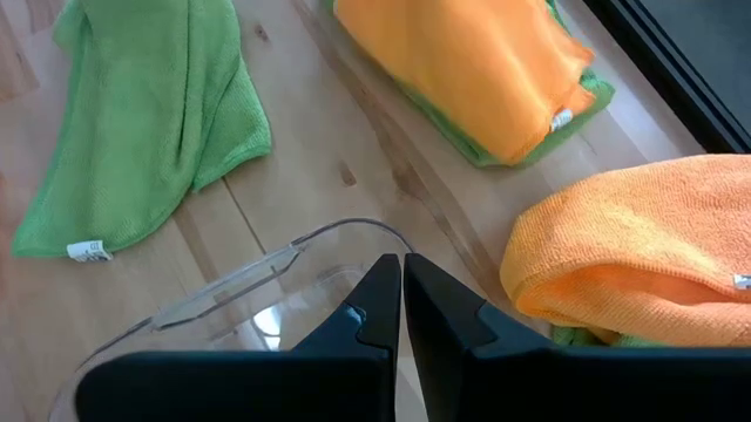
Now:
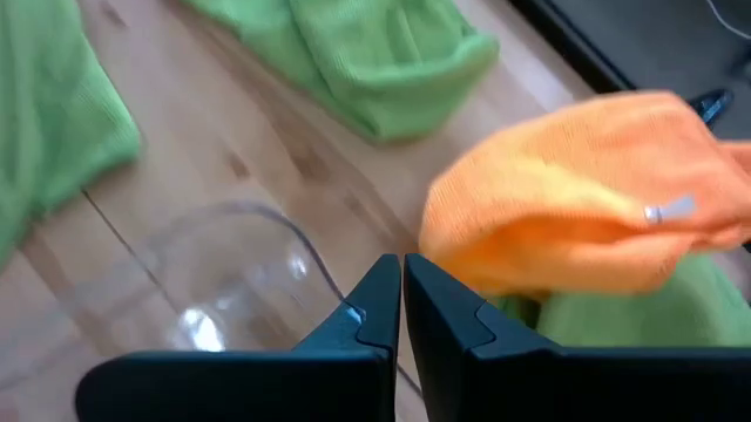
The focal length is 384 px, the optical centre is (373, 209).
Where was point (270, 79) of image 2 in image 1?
[383, 99]
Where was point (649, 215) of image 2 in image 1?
[738, 281]
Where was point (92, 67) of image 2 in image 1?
[243, 76]
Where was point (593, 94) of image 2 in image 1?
[697, 146]
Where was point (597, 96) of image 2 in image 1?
[702, 149]
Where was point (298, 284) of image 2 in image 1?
hidden
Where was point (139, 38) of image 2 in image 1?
[280, 53]
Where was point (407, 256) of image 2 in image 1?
on the gripper
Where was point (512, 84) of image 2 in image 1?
[610, 128]
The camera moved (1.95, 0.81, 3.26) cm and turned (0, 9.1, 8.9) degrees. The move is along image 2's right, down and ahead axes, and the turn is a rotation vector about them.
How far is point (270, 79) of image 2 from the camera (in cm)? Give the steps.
Same point in image 1: (383, 99)
Lens distortion: small
With the camera's turn undone = (383, 99) rotated by (0, -9.1, -8.9) degrees = (304, 102)
Disparity in x = 304 − 270 = 34 px
Pixels from centre = 304 − 373 = -69 px
Depth = (focal length × move right − pixels from centre × move ahead) / disparity = (384 × 1.95 − (-69) × 3.26) / 34 = (748.8 − (-224.94)) / 34 = 973.74 / 34 = 28.6 cm
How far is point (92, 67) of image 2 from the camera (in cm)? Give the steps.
Same point in image 1: (243, 76)
Lens distortion: small
With the camera's turn undone = (243, 76) rotated by (0, -9.1, -8.9) degrees = (150, 94)
Disparity in x = 150 − 92 = 58 px
Pixels from centre = 150 − 373 = -223 px
Depth = (focal length × move right − pixels from centre × move ahead) / disparity = (384 × 1.95 − (-223) × 3.26) / 58 = (748.8 − (-726.98)) / 58 = 1475.78 / 58 = 25.4 cm
